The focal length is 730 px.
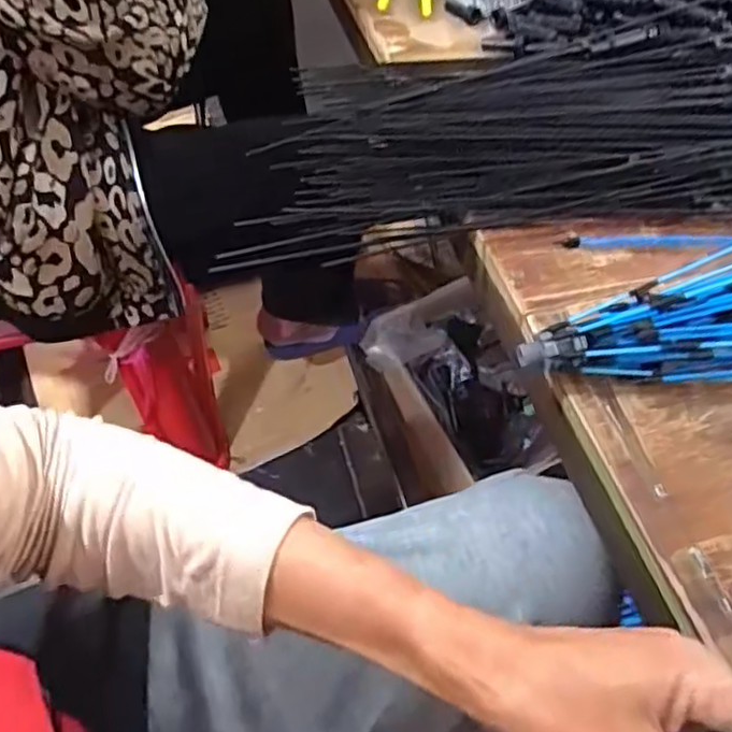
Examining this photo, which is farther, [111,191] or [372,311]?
[372,311]

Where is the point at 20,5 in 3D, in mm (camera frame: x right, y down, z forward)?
(-270, -281, 535)

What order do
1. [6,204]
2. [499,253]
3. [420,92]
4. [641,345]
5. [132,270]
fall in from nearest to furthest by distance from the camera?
[641,345] < [499,253] < [420,92] < [6,204] < [132,270]

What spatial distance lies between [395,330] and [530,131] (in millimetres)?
560

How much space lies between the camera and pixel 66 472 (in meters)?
0.36

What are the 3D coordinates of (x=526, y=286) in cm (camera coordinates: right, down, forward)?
(10.8, -5.5, 49.1)

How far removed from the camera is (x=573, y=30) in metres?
0.62

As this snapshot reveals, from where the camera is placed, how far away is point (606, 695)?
28.9 centimetres

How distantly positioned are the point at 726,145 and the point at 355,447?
82.5cm

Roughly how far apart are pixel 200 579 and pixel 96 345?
63.5 cm

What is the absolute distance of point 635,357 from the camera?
0.43 m

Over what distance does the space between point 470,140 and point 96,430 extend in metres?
0.33

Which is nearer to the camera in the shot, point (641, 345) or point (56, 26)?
point (641, 345)

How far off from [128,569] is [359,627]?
117 millimetres

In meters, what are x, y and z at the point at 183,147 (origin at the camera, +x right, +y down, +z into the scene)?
(-0.192, -0.230, 0.740)

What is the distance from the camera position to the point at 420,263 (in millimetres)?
1397

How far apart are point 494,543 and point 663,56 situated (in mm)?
432

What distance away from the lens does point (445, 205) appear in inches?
20.31

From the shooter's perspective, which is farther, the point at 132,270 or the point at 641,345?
the point at 132,270

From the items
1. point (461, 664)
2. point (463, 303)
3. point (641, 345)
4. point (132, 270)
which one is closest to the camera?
point (461, 664)

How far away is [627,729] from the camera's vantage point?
0.28 metres

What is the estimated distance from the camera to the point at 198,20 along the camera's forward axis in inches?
27.78

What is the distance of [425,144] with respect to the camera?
20.62 inches
